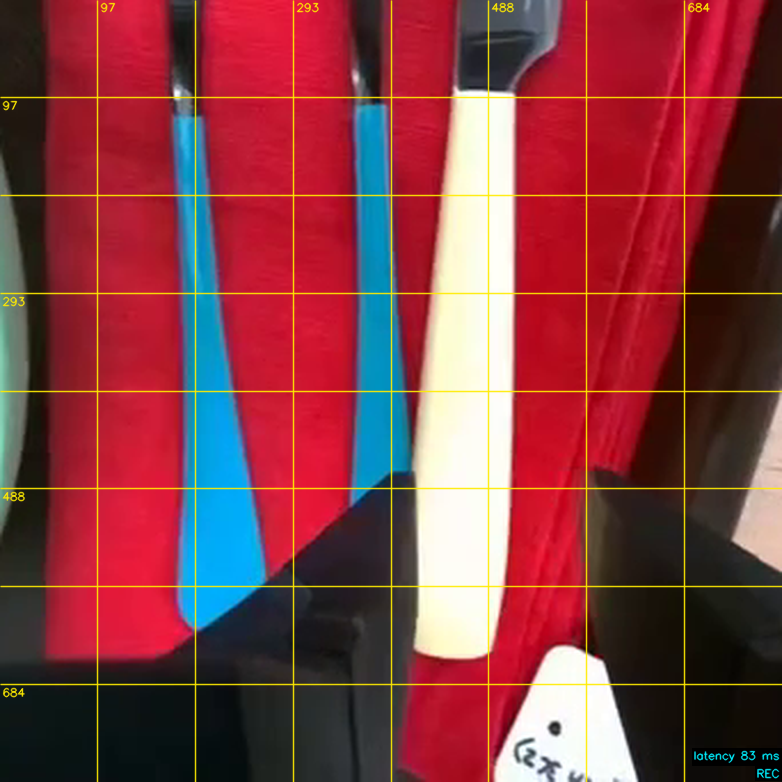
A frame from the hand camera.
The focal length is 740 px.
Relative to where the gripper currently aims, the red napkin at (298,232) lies 3.4 cm to the left and 3.3 cm up.
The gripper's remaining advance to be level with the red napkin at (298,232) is 4.0 cm.
